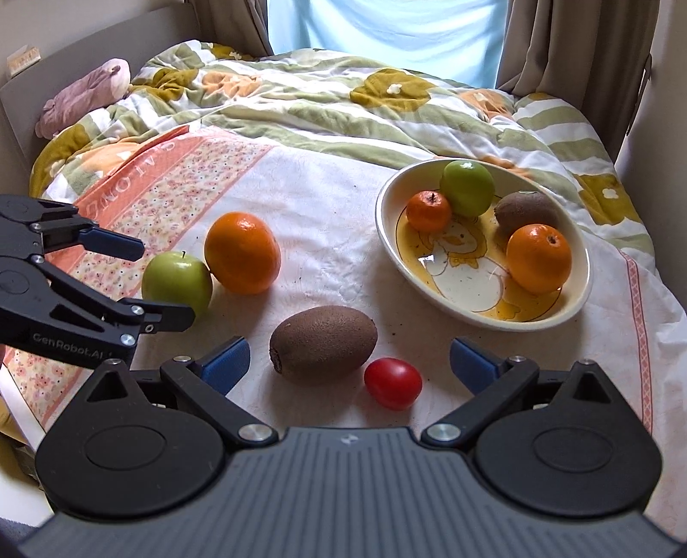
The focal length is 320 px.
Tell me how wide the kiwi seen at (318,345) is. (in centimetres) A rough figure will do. around 5 cm
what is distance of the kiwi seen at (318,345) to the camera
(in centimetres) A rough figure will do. around 18 cm
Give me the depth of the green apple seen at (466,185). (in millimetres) around 264 mm
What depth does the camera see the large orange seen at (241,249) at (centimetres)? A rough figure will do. around 21 cm
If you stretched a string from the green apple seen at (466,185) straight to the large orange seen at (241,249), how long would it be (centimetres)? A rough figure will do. around 19 cm
